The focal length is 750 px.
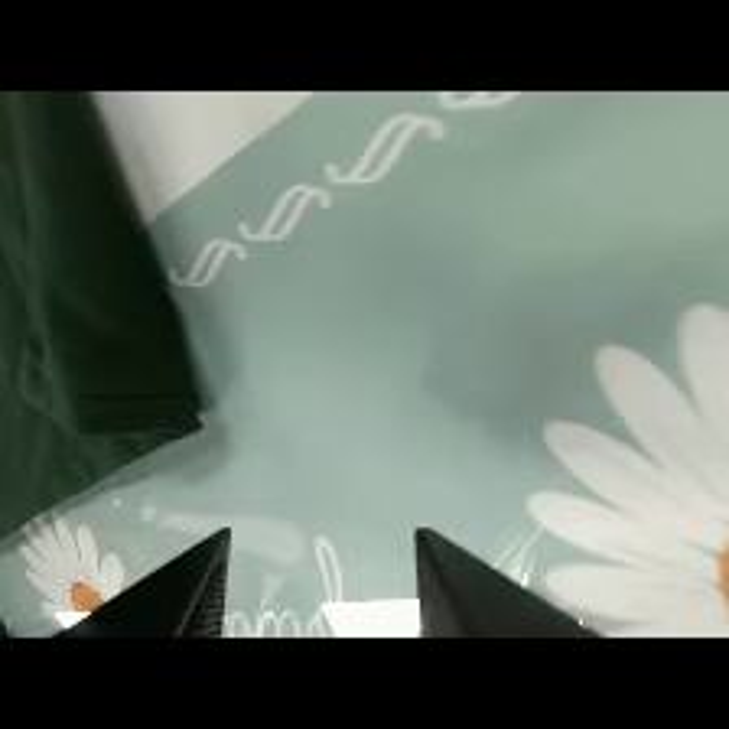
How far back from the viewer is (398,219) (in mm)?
175

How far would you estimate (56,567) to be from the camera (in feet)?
1.280

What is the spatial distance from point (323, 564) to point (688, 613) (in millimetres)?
114

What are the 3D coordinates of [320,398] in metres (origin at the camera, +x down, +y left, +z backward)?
(-0.002, -0.001, -0.216)

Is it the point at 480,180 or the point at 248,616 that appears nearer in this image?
the point at 480,180

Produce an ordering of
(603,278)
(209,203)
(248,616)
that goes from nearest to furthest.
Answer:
(603,278), (209,203), (248,616)

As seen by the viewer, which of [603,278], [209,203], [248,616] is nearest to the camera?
[603,278]

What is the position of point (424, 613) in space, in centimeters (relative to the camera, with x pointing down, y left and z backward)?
(5.3, -2.7, -18.9)

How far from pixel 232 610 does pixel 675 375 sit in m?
0.201

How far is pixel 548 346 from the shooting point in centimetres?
16.5

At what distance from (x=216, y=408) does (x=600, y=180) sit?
0.470 feet

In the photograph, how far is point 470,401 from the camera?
18.5cm

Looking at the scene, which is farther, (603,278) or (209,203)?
(209,203)

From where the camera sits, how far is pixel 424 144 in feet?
0.536

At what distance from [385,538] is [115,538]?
0.517ft

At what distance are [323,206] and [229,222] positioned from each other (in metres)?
0.034

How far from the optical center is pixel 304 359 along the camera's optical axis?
0.213 metres

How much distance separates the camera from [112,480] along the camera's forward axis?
0.313 m

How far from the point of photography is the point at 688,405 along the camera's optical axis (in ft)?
0.496

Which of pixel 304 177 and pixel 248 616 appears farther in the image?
pixel 248 616

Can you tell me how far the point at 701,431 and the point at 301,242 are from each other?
4.12 inches

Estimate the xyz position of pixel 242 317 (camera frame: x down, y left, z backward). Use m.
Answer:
(-0.026, 0.022, -0.221)

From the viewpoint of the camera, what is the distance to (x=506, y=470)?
7.36 inches
